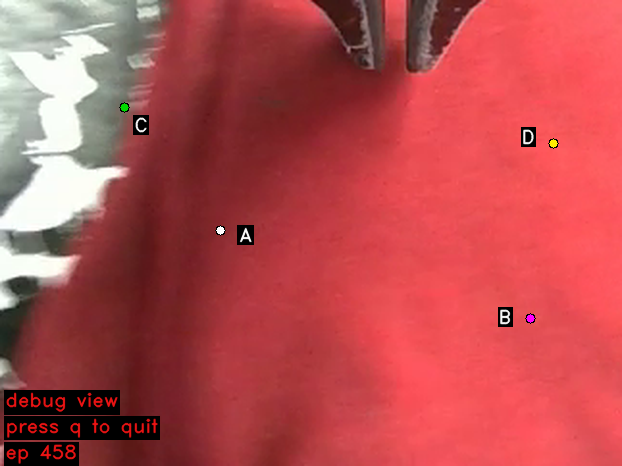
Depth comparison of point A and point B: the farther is point B.
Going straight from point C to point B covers 10 cm.
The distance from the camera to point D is 19 cm.
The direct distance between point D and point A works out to 10 cm.
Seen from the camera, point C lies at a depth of 16 cm.
